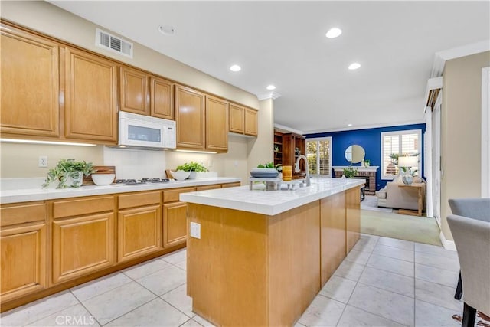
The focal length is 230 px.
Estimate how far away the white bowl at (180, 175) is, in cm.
330.7
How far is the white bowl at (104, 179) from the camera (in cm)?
252.1
